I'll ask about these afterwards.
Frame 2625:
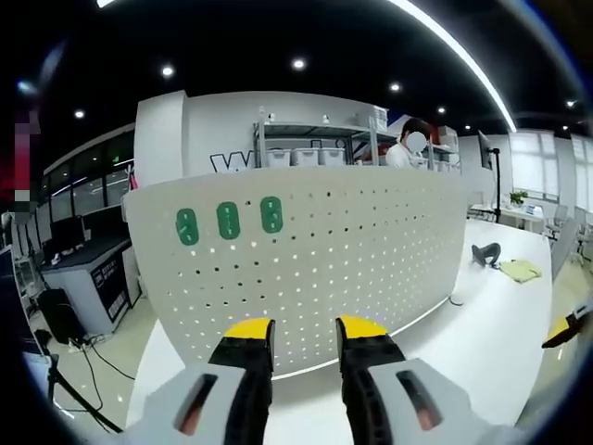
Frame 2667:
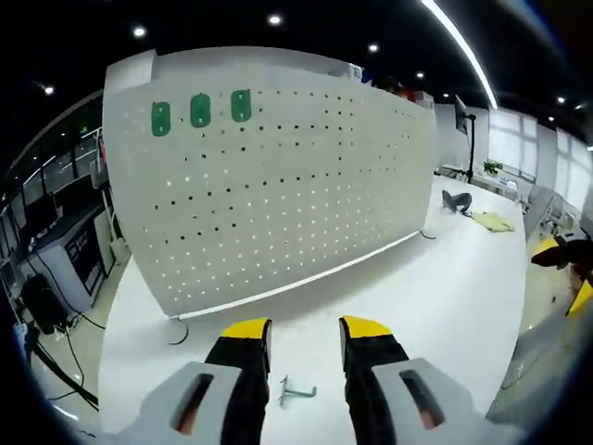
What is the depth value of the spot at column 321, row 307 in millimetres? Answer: 313
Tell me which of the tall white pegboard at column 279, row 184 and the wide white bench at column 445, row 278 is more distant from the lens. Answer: wide white bench
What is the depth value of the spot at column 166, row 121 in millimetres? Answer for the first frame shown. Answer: 1734
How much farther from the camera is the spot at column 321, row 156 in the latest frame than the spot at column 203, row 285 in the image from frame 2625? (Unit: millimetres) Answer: 64
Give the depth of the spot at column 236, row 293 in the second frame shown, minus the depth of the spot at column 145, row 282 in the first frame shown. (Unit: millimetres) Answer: 116
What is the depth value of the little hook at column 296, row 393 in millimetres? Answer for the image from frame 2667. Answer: 175
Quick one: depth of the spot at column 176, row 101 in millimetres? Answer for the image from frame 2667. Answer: 163
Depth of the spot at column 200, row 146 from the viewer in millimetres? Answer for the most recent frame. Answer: 202
